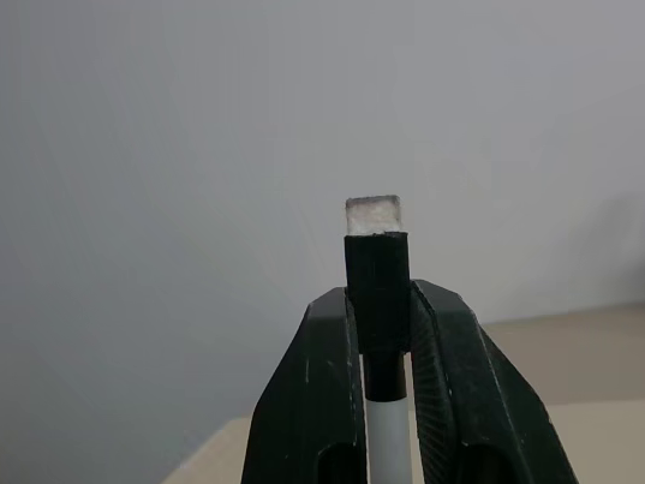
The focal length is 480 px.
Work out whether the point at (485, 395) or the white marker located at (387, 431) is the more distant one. The white marker located at (387, 431)
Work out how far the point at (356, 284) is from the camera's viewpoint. 0.097 m
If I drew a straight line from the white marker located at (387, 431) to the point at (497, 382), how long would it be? 0.043 m
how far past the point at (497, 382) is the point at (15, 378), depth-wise 0.771 m
